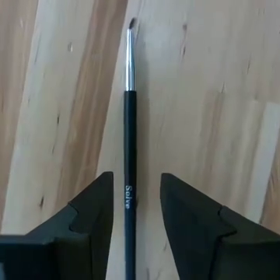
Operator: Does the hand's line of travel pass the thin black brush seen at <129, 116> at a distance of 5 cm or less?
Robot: Yes
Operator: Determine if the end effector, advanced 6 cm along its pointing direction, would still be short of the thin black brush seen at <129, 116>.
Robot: No
